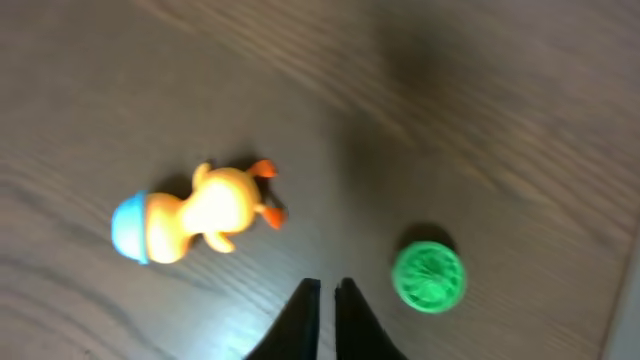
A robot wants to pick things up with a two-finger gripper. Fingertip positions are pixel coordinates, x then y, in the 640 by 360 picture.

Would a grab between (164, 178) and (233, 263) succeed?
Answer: Yes

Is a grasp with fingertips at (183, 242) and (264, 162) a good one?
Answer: No

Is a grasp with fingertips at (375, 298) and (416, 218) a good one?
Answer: No

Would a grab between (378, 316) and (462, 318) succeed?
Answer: No

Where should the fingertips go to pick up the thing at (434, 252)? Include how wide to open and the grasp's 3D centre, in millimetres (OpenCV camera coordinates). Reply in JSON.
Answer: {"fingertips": [[399, 312], [442, 232]], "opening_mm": 73, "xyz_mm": [79, 74, 261]}

